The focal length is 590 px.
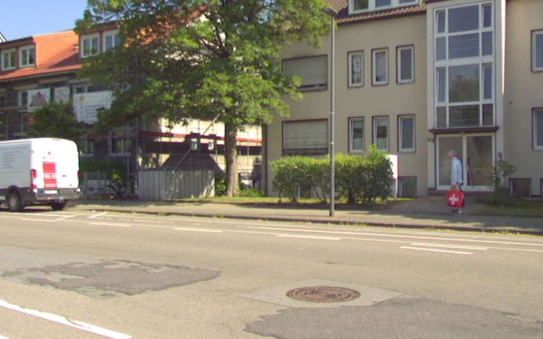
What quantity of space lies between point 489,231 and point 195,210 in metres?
10.0

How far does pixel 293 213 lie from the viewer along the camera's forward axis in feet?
61.0

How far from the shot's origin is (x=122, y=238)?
1263 cm

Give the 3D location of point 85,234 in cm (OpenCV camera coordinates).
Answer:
(-414, 142, 1330)

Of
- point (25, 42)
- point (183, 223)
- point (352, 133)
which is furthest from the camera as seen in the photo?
point (25, 42)

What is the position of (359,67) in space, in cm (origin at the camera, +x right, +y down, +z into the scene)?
(383, -431, 2558)

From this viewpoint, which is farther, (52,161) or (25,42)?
(25,42)

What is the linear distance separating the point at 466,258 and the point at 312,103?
58.3ft

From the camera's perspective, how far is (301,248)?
35.4ft

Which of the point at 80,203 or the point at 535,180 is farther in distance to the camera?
the point at 80,203

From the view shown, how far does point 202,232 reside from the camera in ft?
44.8

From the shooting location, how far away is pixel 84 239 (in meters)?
12.2

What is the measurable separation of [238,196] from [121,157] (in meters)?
9.87

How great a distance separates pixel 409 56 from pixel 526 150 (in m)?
6.01

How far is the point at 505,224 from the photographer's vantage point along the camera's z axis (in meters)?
14.6

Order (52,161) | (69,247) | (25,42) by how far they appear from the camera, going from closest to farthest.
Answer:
(69,247)
(52,161)
(25,42)

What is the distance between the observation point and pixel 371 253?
10.1m

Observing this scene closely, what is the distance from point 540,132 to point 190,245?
52.0ft

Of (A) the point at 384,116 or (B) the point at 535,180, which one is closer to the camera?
(B) the point at 535,180

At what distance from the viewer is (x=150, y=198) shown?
23.7 m

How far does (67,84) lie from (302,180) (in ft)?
68.9

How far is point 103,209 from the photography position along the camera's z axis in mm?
21687

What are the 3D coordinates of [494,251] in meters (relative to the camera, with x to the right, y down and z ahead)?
(3.84, 1.37, 10.11)
